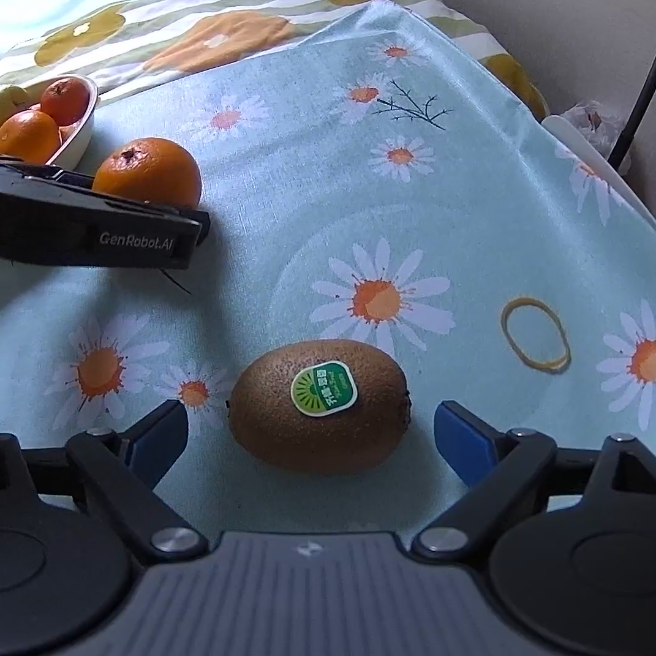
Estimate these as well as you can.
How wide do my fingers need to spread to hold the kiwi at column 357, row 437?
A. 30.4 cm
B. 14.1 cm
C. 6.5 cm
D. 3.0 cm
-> C
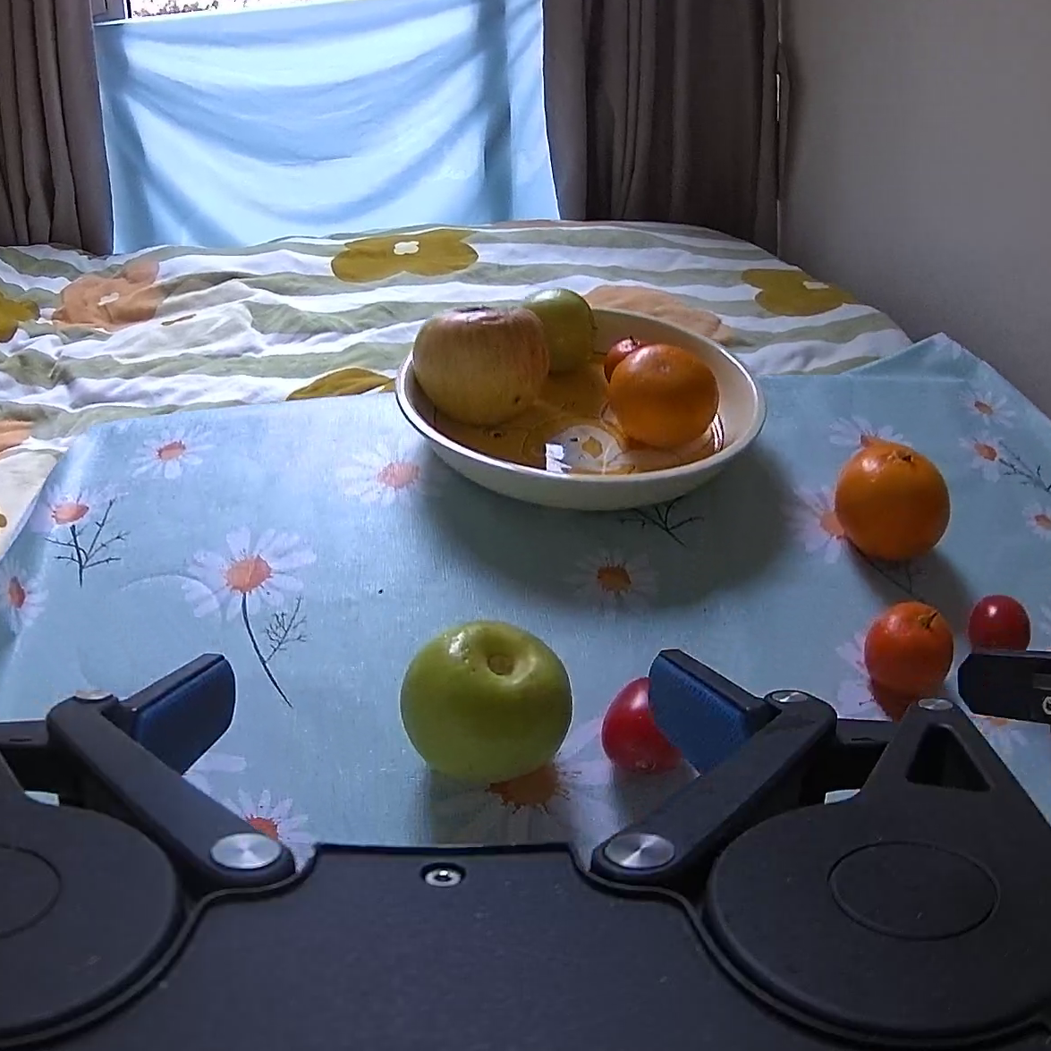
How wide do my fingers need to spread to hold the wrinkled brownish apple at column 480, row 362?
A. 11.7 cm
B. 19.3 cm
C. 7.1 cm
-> C
